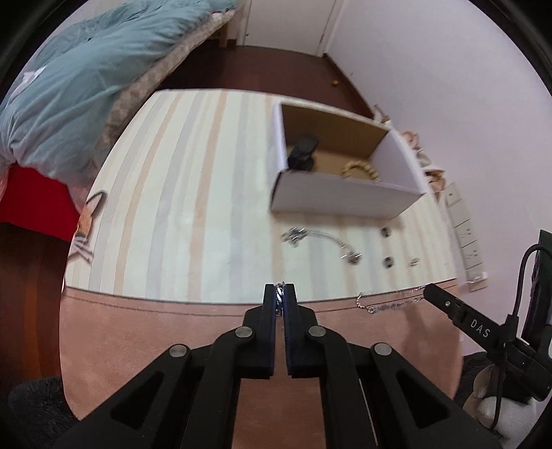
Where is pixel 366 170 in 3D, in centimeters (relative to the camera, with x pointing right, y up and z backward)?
(14.0, 10.0, -30.0)

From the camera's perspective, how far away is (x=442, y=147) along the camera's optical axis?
2.205 ft

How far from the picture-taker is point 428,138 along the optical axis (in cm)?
74.9

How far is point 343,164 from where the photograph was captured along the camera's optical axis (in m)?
0.299

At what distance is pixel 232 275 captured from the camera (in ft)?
0.664

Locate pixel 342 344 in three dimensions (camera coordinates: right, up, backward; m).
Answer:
(0.022, -0.037, -0.063)

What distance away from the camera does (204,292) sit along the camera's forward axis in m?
0.190

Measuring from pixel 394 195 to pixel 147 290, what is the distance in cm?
28.6

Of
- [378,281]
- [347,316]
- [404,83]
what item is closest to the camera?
[347,316]

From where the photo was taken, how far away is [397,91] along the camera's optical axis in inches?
34.64

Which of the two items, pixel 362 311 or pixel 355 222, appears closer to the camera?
pixel 362 311

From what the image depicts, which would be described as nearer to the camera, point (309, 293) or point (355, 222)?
point (309, 293)

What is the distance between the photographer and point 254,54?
4.751 feet

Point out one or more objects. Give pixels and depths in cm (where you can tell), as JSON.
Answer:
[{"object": "open white box", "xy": [345, 197], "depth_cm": 21.7}, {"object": "thin silver chain", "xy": [280, 294]}, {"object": "blue duvet", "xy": [76, 79]}, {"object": "striped table", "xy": [179, 193], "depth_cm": 22.7}, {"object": "gold bracelet", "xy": [361, 171]}, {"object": "silver bracelet", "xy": [296, 235]}]

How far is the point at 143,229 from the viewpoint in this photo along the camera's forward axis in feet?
0.658

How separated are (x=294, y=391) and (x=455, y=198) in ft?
2.992

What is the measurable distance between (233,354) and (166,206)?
0.678 ft

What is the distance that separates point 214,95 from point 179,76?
4.312ft
